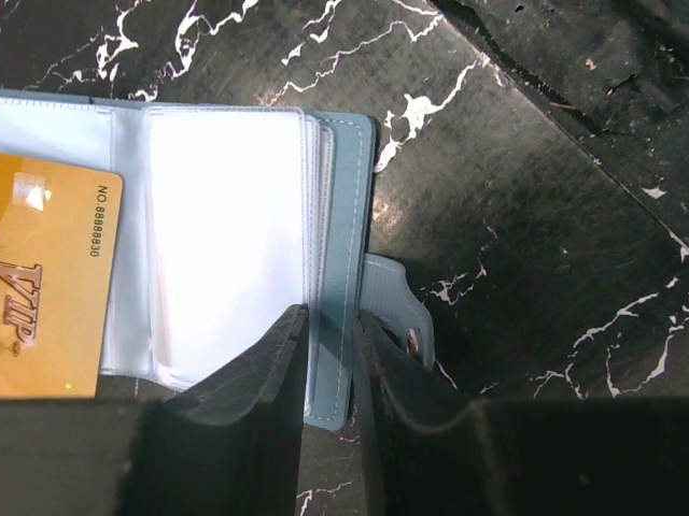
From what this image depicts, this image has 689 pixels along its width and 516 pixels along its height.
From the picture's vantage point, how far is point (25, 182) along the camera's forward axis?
147mm

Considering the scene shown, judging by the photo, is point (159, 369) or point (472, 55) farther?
point (159, 369)

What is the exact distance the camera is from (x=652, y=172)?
0.136 meters

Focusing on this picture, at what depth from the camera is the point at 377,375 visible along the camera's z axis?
9.0 cm

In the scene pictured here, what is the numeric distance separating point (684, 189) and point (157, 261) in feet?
0.542

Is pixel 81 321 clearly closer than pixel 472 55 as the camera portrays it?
No

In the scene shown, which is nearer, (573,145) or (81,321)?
(573,145)

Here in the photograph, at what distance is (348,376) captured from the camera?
0.500 ft

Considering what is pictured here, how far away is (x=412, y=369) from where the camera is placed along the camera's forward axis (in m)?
0.094

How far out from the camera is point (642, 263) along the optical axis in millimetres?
126

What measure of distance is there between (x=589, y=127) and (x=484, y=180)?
0.115 feet

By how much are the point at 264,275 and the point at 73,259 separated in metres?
0.067

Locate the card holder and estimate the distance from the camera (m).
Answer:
[231,227], 0.150 m

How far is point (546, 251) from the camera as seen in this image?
13.2cm

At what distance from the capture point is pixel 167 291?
6.26 inches

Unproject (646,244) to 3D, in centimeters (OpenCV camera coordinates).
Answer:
(8.1, -0.4, 12.5)

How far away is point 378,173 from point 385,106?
0.020m

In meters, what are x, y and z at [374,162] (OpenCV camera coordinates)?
(0.009, -0.029, 0.142)
